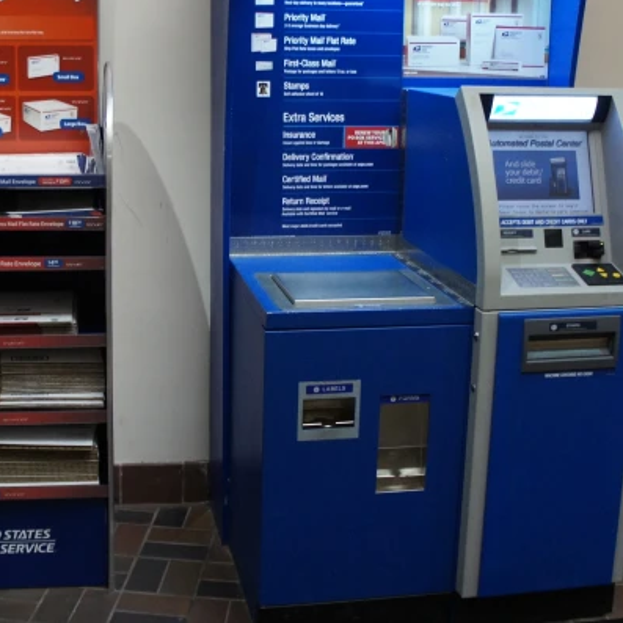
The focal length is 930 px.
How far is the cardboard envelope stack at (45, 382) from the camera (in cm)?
289.6
